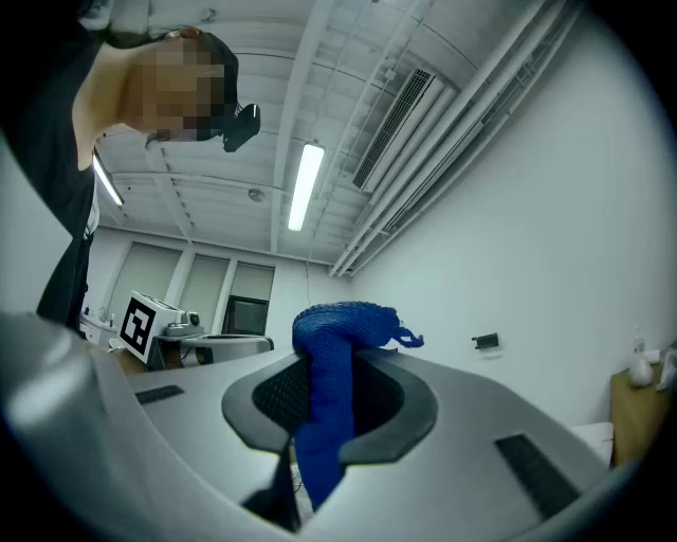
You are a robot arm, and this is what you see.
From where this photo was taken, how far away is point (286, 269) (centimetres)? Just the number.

288.6

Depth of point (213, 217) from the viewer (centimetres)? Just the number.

213.4

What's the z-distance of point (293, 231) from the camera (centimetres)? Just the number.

252.4

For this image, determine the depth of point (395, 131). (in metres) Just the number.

1.033

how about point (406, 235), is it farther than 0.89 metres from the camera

yes

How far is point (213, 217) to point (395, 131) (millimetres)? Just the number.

2712

